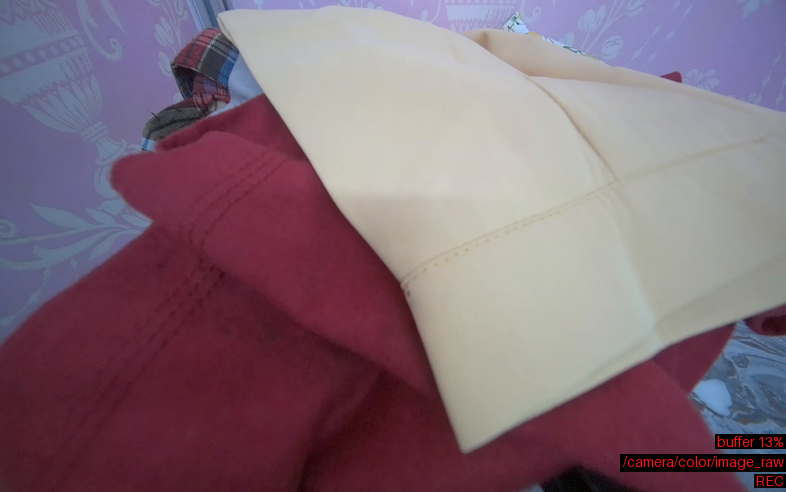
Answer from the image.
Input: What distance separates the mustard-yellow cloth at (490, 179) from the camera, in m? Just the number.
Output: 0.081
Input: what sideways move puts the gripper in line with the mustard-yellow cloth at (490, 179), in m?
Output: right by 0.030
